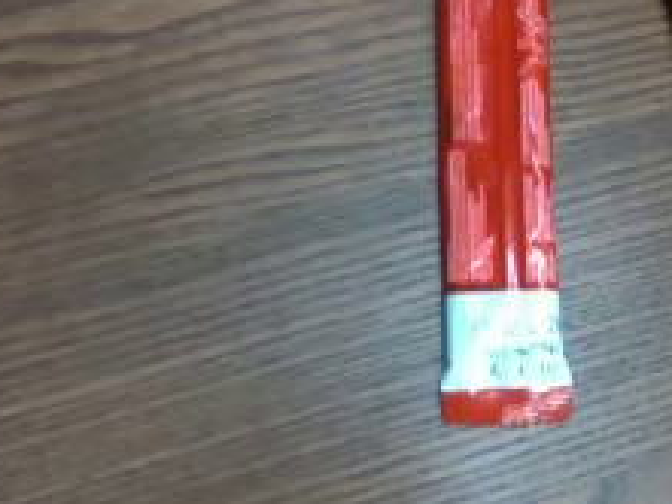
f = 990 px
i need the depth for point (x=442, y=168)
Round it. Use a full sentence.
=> Point (x=442, y=168) sits 26 centimeters from the camera.
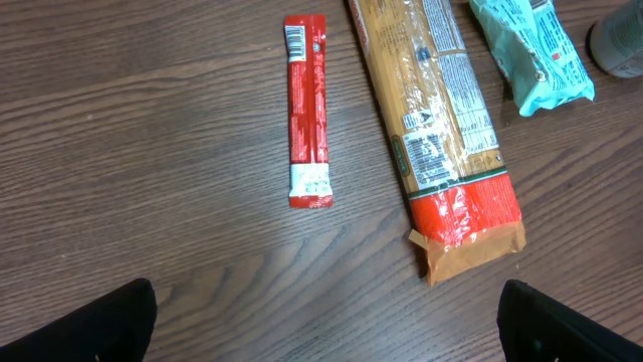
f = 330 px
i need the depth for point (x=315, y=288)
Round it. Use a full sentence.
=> Point (x=315, y=288) sits 25 centimeters from the camera.
